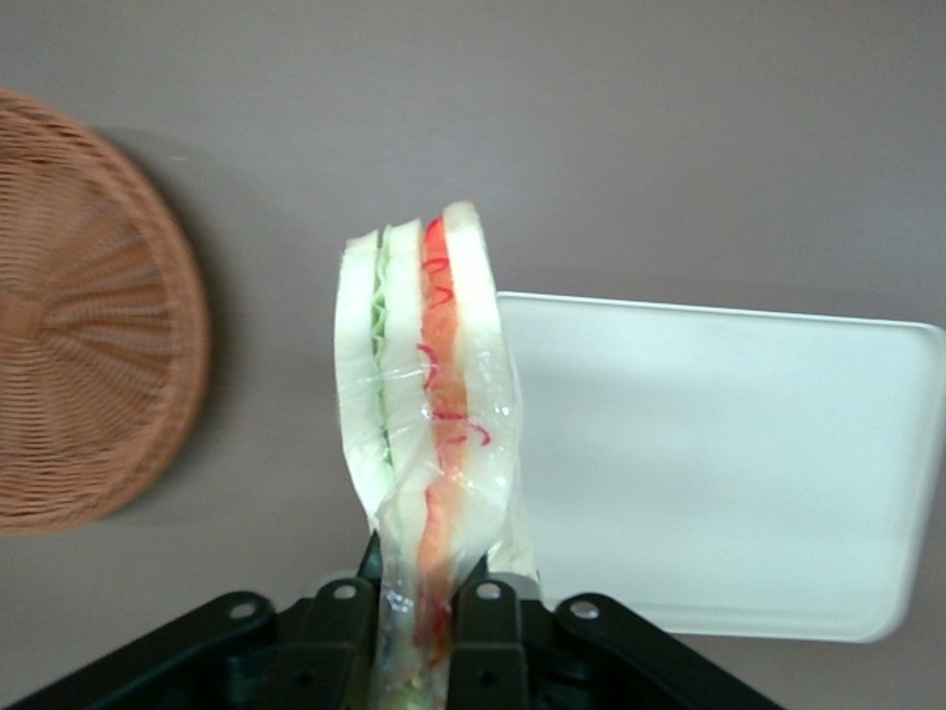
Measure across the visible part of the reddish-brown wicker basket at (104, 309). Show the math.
Physical span ≈ 24.3 cm
Edge pixels: (104, 141), (104, 514)
Span in the image = 514 - 141 = 373 px
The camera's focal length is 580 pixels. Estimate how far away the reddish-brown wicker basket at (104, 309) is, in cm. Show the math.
Distance = focal length × physical span / span in the image = 580 × 24.3 / 373 = 37.8 cm
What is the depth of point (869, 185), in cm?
41.5
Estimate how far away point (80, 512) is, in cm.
38.9
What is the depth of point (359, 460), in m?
0.145
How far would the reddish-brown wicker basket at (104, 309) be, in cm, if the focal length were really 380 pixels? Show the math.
Distance = focal length × physical span / span in the image = 380 × 24.3 / 373 = 24.8 cm
